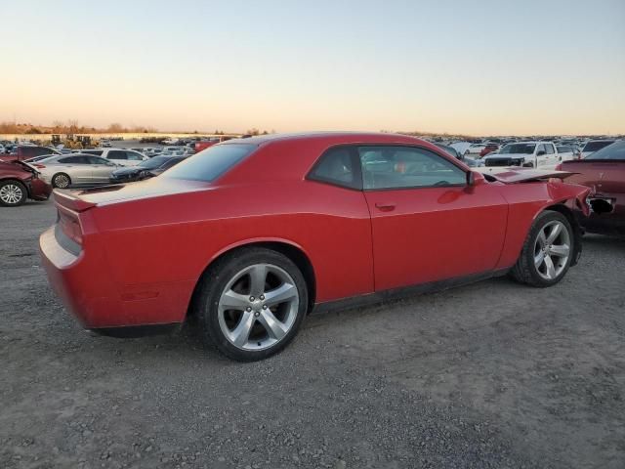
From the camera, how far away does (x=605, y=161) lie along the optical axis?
20.8 ft

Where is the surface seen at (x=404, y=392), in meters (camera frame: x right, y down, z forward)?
(0.53, 0.91, 2.80)

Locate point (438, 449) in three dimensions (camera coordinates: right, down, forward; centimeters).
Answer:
(59, 101, 228)

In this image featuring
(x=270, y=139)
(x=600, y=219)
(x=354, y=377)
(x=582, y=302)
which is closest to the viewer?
(x=354, y=377)

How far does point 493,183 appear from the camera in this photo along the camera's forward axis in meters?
4.33

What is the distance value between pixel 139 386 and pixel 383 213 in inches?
78.5

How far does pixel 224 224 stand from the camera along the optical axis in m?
2.99

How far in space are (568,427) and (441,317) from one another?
5.22 ft

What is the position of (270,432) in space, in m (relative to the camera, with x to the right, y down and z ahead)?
(-0.21, 0.99, 2.42)

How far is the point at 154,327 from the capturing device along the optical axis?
2957 millimetres

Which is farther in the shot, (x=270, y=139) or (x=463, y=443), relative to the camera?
(x=270, y=139)

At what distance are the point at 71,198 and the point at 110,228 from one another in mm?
504

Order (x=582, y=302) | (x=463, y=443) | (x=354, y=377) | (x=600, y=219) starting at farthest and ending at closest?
1. (x=600, y=219)
2. (x=582, y=302)
3. (x=354, y=377)
4. (x=463, y=443)

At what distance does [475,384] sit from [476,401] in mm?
189

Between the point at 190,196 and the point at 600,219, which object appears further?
the point at 600,219

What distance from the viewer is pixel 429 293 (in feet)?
14.9

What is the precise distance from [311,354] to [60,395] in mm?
1534

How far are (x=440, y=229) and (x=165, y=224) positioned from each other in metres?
2.13

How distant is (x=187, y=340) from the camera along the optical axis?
11.7 feet

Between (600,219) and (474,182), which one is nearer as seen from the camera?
(474,182)

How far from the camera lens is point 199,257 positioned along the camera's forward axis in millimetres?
2945

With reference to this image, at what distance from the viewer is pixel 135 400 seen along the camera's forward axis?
2729mm

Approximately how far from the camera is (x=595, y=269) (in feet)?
17.9
